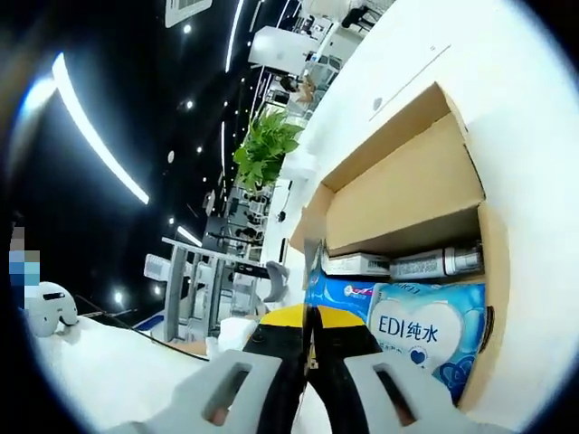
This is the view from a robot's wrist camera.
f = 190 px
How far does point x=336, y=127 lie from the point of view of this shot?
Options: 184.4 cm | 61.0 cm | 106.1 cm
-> 61.0 cm
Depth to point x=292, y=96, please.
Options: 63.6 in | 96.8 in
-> 96.8 in
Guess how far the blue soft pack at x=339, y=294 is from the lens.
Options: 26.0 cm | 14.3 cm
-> 26.0 cm
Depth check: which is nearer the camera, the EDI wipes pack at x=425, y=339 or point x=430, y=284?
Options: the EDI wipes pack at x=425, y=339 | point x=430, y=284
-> the EDI wipes pack at x=425, y=339
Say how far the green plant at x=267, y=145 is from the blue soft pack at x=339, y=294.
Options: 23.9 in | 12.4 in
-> 23.9 in
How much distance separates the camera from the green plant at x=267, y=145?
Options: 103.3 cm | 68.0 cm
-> 68.0 cm
